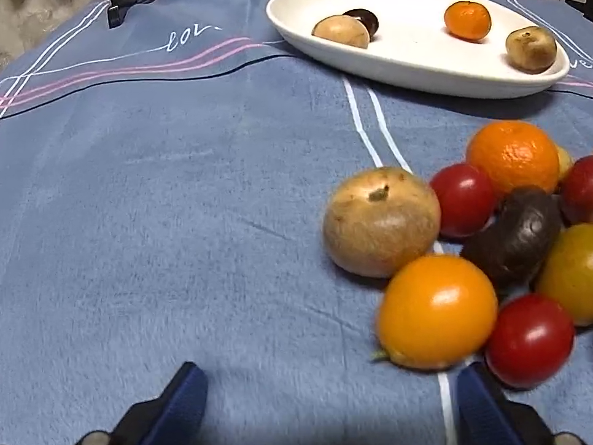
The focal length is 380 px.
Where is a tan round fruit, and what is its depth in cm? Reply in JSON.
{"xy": [380, 221], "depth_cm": 12.3}
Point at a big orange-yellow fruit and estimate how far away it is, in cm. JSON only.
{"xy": [437, 310], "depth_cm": 10.4}
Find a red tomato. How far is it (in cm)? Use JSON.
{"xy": [528, 340], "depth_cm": 10.2}
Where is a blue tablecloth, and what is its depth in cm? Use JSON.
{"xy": [116, 242], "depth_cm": 14.8}
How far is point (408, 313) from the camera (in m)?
0.107
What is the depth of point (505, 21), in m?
0.295
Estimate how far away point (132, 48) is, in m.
0.280
